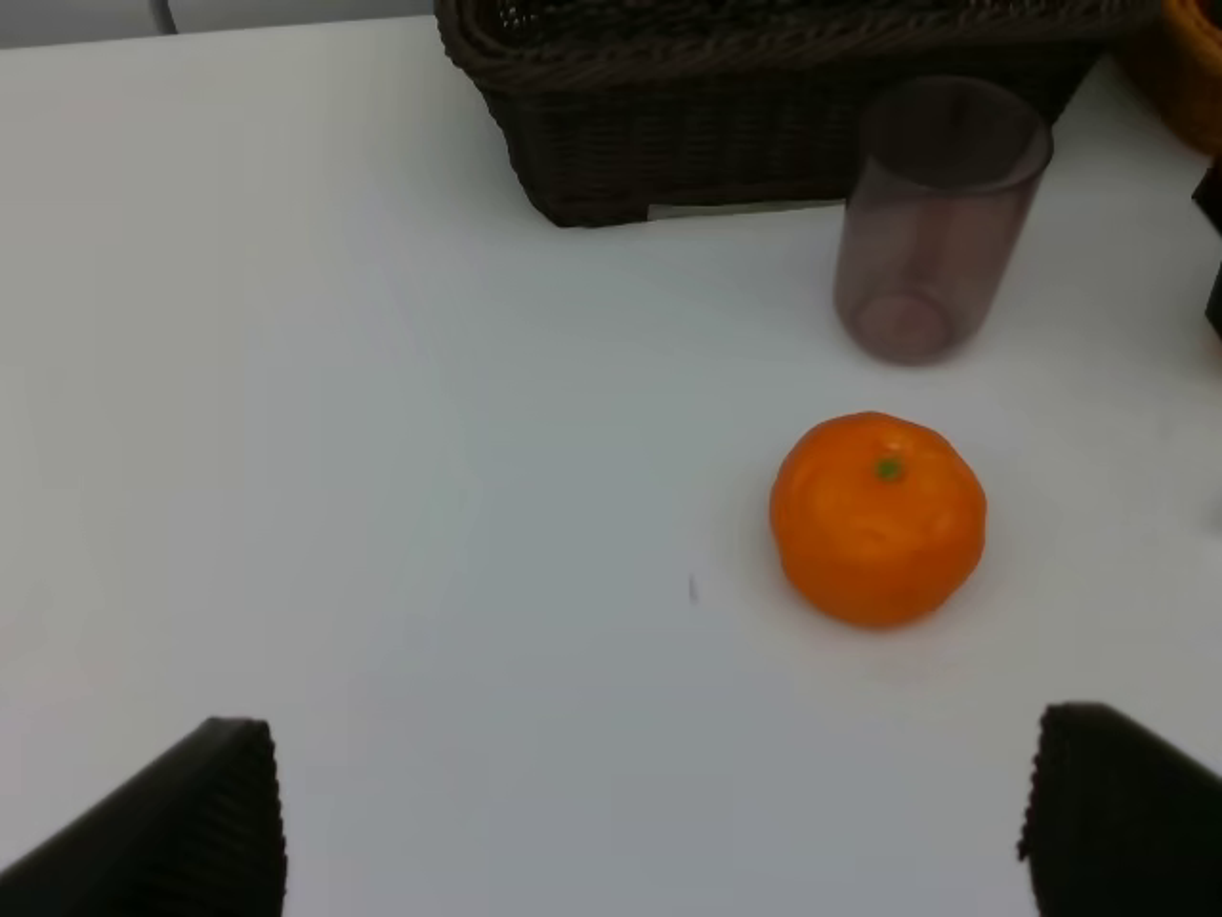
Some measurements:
Quick check: width of the orange? Answer: About 7.4cm across.
